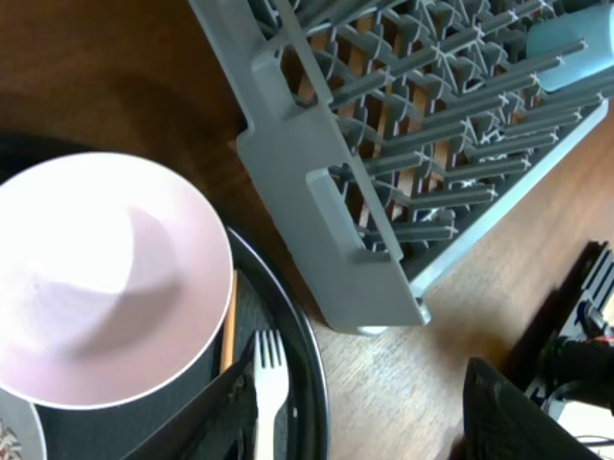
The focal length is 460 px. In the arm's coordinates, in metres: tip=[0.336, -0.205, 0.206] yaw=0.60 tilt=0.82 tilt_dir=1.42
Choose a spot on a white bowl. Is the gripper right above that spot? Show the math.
White bowl: pixel (89, 266)
Where the gripper would land: (144, 308)
Error right in the picture ≈ -0.028 m
Error up in the picture ≈ 0.023 m
Picture right, in the arm's axes = (cos(yaw), sin(yaw)) = (cos(0.60), sin(0.60)) = (0.825, 0.565)
Picture up, in the arm's axes = (-sin(yaw), cos(yaw)) = (-0.565, 0.825)
Move = error right * picture right + error up * picture up = -0.028 * (0.825, 0.565) + 0.023 * (-0.565, 0.825) = (-0.036, 0.003) m
Target = tip + move = (0.336, -0.205) + (-0.036, 0.003) = (0.300, -0.202) m
Distance to move = sqrt((-0.036)^2 + 0.003^2) = 0.036 m
Lined up (within 0.02 m)? 0.036 >= 0.02, so no
